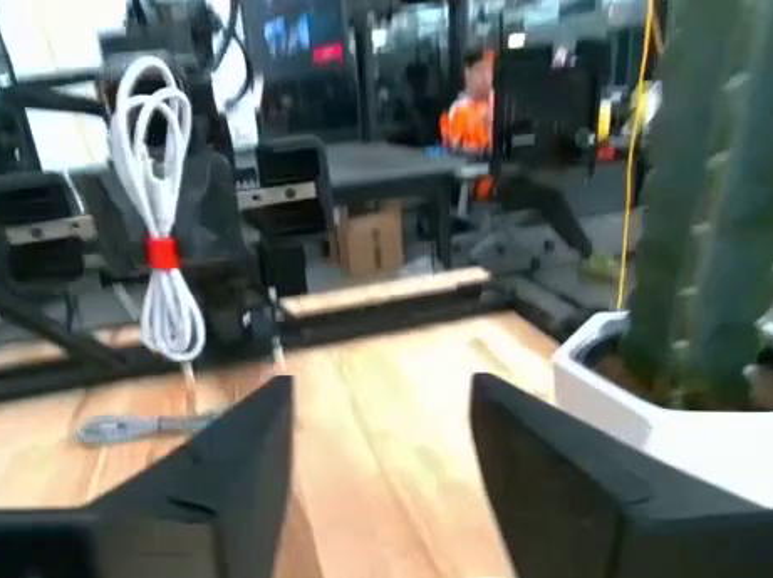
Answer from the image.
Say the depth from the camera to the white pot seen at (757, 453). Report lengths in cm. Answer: 24.8 centimetres
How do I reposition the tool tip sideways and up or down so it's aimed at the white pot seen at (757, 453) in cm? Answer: right: 18.3 centimetres, then down: 9.7 centimetres
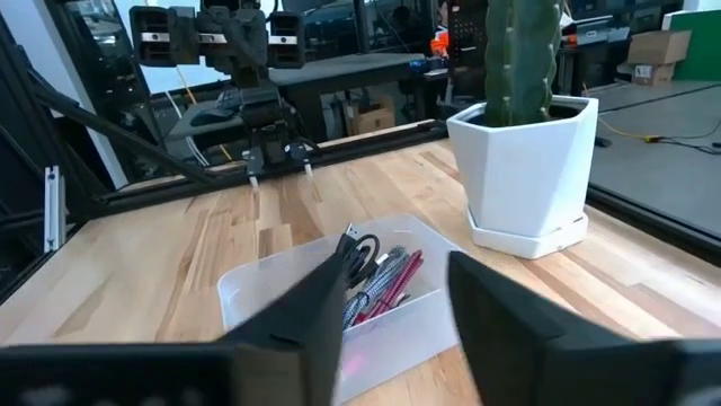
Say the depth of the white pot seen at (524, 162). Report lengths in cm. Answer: 33.9 centimetres
